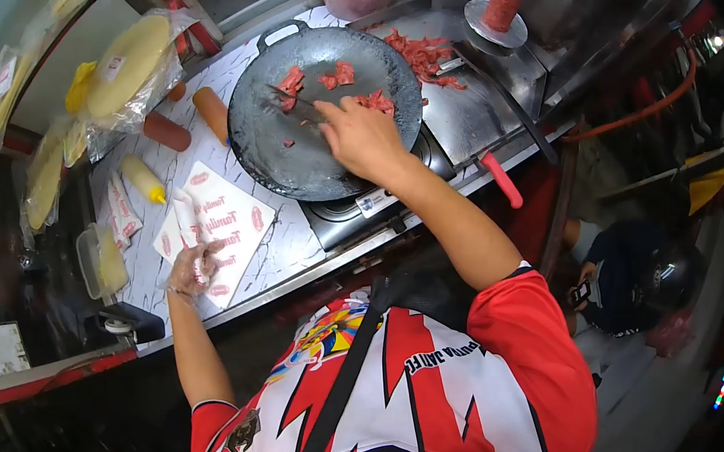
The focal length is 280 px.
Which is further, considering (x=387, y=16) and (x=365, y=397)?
(x=387, y=16)

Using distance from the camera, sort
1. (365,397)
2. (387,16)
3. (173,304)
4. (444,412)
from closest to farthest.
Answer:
(444,412)
(365,397)
(173,304)
(387,16)

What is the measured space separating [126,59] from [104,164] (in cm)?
52.8

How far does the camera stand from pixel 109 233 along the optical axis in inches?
22.43

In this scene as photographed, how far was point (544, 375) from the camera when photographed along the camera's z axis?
182 millimetres

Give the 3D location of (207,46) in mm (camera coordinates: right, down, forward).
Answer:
(-404, -484, 557)

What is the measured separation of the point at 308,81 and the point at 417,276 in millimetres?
397

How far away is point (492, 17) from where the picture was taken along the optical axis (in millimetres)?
372

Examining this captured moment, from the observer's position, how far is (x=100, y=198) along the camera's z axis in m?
0.587

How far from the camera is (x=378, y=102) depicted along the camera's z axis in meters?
0.433

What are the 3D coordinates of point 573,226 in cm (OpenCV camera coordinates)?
(100.8, 1.3, 105.8)

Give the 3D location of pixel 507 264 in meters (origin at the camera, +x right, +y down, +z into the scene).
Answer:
(0.199, 0.054, 0.345)

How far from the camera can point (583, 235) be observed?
1.053 m

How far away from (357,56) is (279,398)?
1.775 feet

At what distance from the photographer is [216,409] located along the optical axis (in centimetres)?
33.7

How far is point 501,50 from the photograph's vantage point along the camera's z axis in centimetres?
42.8

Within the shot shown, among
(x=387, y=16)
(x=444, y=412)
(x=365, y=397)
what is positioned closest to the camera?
(x=444, y=412)

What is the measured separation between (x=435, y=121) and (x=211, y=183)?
0.502 meters

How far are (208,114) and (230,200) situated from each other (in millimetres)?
222

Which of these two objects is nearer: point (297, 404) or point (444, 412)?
point (444, 412)

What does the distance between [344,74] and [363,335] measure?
0.426 meters

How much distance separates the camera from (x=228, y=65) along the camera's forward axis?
599 millimetres

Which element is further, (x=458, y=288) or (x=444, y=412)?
(x=458, y=288)
